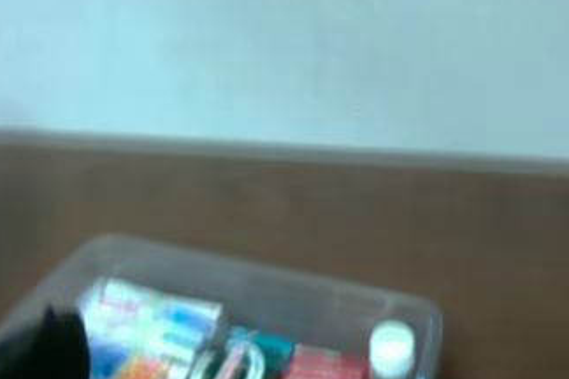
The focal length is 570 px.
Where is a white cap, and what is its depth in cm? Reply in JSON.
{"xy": [392, 337], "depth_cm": 37.1}
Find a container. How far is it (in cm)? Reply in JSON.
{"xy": [316, 309], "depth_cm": 46.3}
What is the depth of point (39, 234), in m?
0.667
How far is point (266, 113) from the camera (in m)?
0.760
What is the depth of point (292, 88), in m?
0.731
